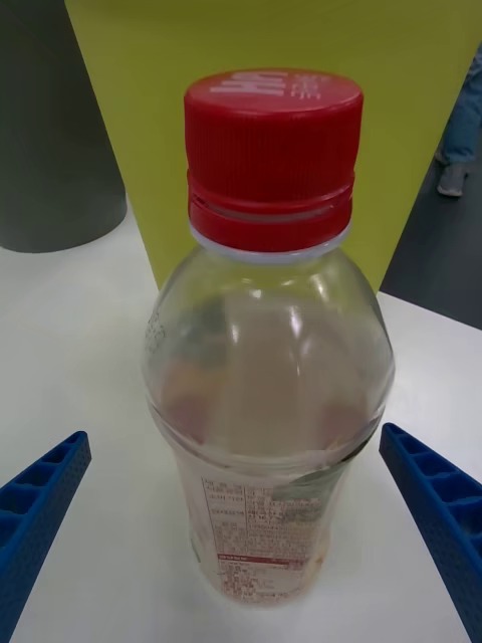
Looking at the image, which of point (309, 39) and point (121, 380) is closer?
point (309, 39)

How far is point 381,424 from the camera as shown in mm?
256

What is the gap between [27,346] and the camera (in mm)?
317

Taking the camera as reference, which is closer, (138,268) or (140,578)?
(140,578)

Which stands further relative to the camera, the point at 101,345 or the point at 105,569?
the point at 101,345

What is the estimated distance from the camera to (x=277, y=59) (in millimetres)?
128

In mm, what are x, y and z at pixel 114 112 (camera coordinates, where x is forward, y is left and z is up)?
(174, 54, 95)

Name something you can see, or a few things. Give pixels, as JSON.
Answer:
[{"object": "bottle", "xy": [266, 382]}]

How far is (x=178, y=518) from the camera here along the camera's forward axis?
0.714 feet

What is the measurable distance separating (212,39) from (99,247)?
0.32 m

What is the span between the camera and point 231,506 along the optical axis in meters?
0.11

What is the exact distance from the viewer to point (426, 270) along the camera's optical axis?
1.56 m

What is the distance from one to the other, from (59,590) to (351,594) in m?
0.14

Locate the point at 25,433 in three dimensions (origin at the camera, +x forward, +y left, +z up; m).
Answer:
(0.259, 0.140, -0.072)

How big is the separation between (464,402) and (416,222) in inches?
70.45

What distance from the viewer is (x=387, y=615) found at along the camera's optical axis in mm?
183

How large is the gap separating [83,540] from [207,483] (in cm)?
15.3

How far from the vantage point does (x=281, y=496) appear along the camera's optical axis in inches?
3.91
